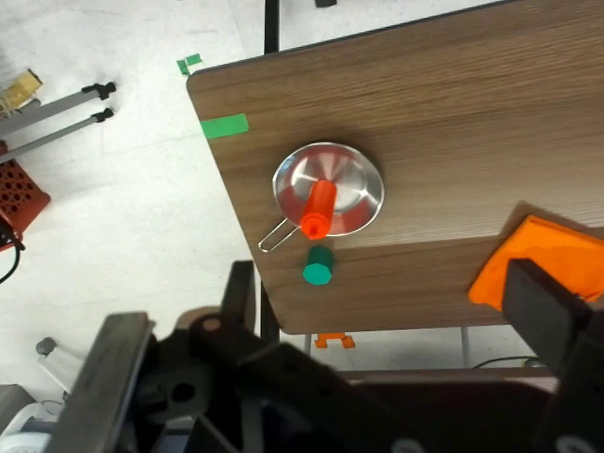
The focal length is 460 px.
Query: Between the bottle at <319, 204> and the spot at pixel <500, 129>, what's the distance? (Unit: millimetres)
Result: They're about 222 millimetres apart.
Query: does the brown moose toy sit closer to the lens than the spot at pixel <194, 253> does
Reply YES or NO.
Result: I don't see any brown moose toy in this image.
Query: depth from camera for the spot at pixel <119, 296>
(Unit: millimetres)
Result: That's 1887 millimetres.
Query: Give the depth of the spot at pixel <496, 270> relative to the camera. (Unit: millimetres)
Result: About 614 millimetres from the camera.
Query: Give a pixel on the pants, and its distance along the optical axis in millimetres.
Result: I can't spot any pants.
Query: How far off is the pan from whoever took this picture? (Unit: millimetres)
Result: 583 millimetres or so.
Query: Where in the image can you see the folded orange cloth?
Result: <550, 251>
